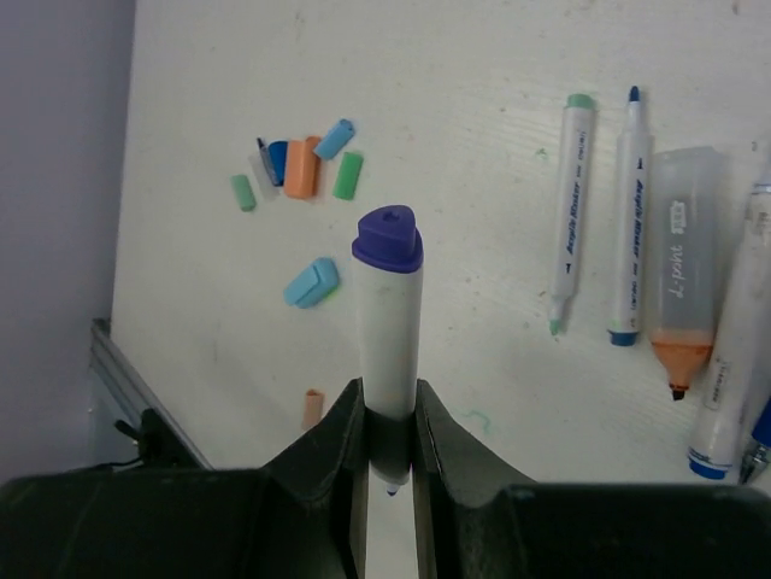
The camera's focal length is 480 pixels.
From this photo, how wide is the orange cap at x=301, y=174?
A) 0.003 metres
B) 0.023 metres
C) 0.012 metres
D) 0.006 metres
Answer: B
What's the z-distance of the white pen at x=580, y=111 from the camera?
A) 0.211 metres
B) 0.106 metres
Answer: A
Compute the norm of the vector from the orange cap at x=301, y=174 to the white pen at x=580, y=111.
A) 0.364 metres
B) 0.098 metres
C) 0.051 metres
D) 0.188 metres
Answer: D
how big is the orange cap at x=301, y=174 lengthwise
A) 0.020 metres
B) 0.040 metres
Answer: B
